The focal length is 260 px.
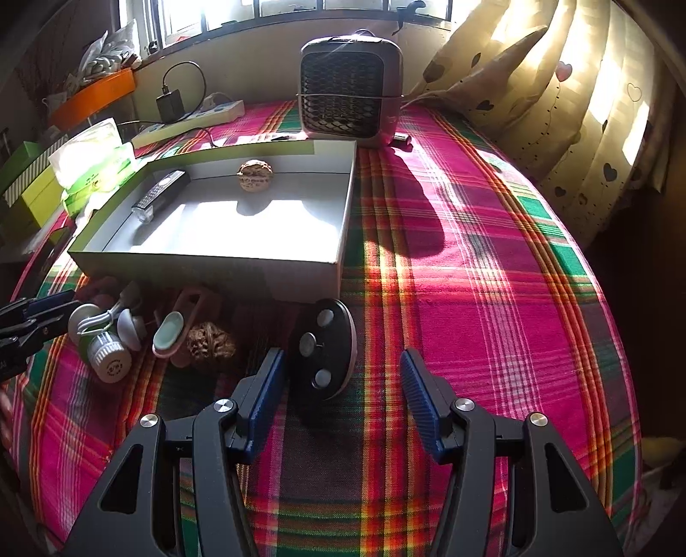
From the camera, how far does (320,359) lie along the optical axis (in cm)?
10.6

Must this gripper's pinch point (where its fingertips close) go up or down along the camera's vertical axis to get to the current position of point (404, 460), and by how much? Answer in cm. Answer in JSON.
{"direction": "down", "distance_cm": 4.1}

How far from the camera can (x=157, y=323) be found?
13.4 cm

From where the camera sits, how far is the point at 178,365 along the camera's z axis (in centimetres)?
12.1

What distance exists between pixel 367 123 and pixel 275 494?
305 millimetres

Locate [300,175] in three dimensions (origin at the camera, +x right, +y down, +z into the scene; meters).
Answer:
(-0.037, -0.104, 0.226)

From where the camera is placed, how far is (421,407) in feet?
0.27

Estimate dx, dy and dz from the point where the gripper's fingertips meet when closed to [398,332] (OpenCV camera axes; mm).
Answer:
(30, -13, 8)

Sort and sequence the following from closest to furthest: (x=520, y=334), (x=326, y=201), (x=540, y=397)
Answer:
(x=540, y=397) → (x=520, y=334) → (x=326, y=201)

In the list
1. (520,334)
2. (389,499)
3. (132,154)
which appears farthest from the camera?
(132,154)

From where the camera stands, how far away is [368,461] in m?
0.10

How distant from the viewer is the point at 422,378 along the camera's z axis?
0.09 meters

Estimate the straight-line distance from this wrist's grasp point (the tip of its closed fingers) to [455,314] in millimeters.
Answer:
70

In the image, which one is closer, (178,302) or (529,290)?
(178,302)

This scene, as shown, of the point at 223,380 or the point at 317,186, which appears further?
the point at 317,186

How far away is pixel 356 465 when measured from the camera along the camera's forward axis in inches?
3.83

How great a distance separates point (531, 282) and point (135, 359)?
0.894ft

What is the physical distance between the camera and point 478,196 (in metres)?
0.22

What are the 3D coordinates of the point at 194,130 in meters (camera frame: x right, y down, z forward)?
(-0.265, -0.285, 0.364)

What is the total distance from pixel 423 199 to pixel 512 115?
0.44 m

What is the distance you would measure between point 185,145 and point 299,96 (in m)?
0.22

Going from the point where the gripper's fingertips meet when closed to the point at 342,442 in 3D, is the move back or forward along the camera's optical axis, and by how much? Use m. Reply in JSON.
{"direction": "back", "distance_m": 0.025}

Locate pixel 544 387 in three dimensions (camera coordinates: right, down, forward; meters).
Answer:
(0.118, 0.058, 0.111)

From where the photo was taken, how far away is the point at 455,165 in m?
0.25

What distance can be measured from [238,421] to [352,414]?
6.1 centimetres

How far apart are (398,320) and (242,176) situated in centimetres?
16.9

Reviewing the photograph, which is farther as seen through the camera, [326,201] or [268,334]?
[326,201]
